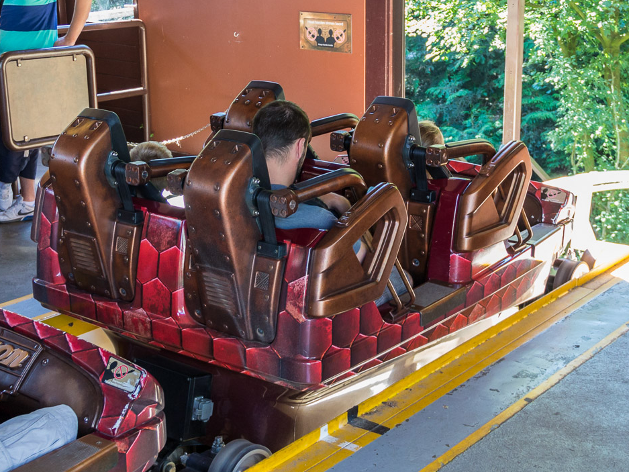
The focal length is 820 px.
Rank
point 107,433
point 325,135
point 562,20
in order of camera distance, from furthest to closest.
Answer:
point 562,20
point 325,135
point 107,433

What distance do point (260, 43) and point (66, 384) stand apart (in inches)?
194

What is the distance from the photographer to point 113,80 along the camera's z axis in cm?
776

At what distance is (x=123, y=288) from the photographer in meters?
2.92

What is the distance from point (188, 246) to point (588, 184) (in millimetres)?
4443

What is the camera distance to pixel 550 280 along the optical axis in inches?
175

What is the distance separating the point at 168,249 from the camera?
9.06ft

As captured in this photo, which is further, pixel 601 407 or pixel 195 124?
pixel 195 124

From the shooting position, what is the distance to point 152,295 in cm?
285

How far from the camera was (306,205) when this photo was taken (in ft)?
8.71

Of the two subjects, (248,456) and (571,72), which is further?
(571,72)

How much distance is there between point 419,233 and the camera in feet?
10.6

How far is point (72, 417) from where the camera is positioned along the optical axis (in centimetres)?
198

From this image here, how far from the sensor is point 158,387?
2.12 meters

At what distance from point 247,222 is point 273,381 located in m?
0.53

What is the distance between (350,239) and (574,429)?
3.14ft

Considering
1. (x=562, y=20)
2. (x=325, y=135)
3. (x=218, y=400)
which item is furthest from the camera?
(x=562, y=20)

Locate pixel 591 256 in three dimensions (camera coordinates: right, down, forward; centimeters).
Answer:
(150, 11, 451)

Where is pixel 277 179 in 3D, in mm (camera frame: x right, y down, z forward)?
(-123, -187, 2726)

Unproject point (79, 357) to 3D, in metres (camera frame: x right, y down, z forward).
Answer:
(-0.63, 0.32, 2.17)

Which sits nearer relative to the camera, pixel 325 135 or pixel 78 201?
pixel 78 201

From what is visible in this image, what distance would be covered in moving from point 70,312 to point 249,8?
419cm

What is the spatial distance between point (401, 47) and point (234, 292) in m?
3.84
